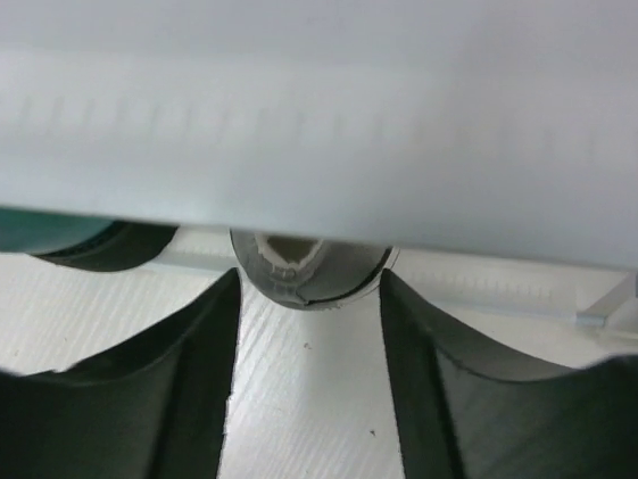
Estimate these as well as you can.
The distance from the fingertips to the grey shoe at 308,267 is 2 centimetres.
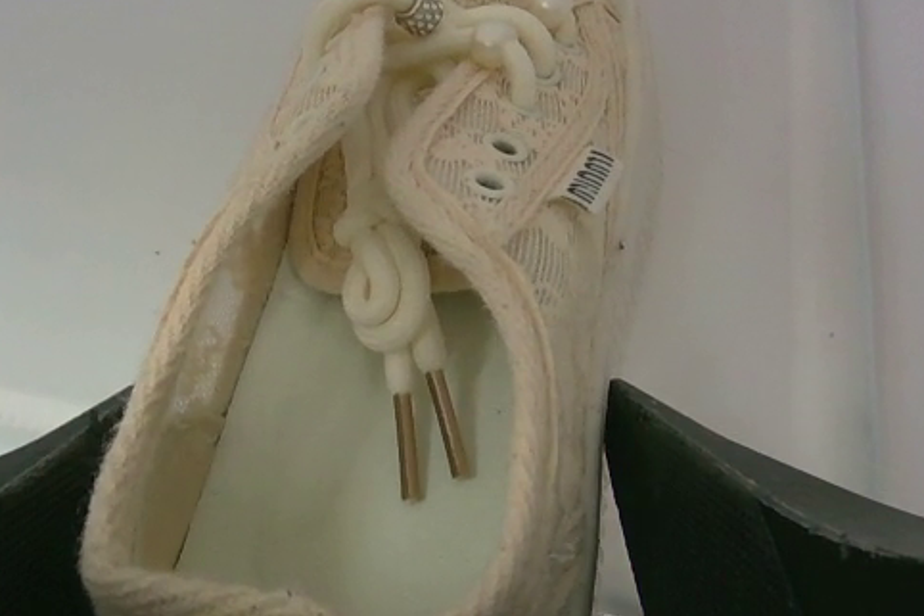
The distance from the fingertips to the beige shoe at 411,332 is 3 centimetres.
